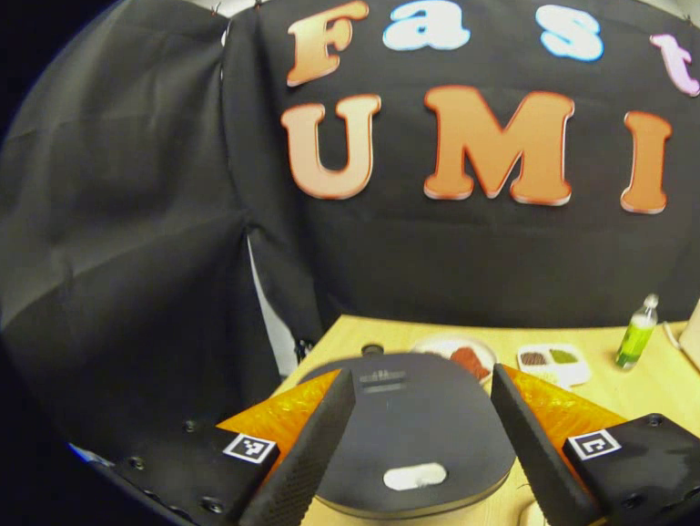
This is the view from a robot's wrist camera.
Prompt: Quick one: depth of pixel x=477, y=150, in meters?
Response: 0.568 m.

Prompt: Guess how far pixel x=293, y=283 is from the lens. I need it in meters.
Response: 1.036 m.

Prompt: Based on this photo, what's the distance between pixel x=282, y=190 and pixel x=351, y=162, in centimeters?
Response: 28.3 cm.

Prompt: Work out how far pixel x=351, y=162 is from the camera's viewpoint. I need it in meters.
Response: 0.732 m.

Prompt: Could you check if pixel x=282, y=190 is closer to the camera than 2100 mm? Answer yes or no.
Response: Yes.

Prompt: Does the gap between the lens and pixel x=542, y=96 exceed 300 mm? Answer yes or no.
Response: Yes.

